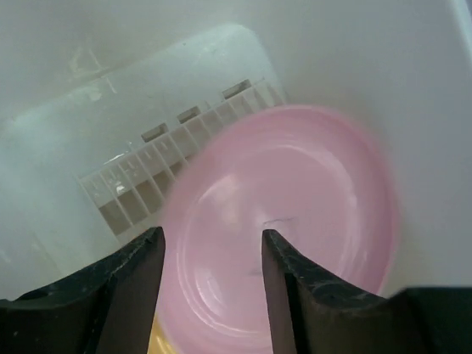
Looking down the gripper's axis, how far ahead of the tips is the white rectangular plastic bin at (83,84)? 13.9 cm
Distance of the pink plate at (295,170) from the gripper fingertips? 12.1 cm
Is the white rectangular plastic bin at (83,84) located on the left relative to the gripper in this image? (yes/no) Yes
